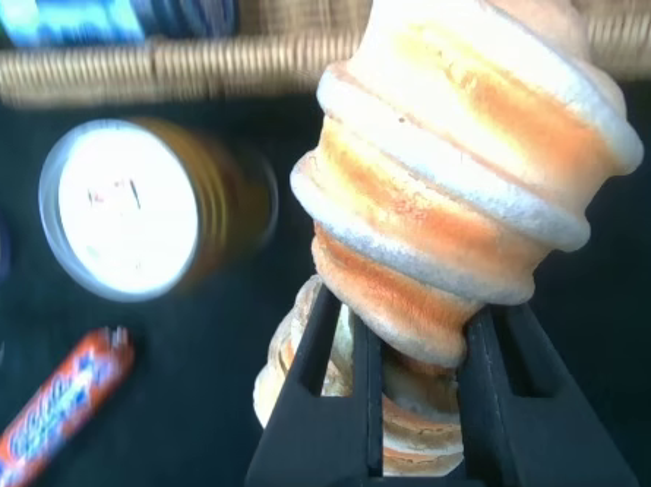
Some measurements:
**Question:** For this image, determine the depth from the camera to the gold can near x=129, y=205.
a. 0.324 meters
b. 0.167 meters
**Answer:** b

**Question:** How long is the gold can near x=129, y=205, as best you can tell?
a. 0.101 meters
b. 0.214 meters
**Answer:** a

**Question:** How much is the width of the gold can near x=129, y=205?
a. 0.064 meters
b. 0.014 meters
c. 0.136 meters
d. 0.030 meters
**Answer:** a

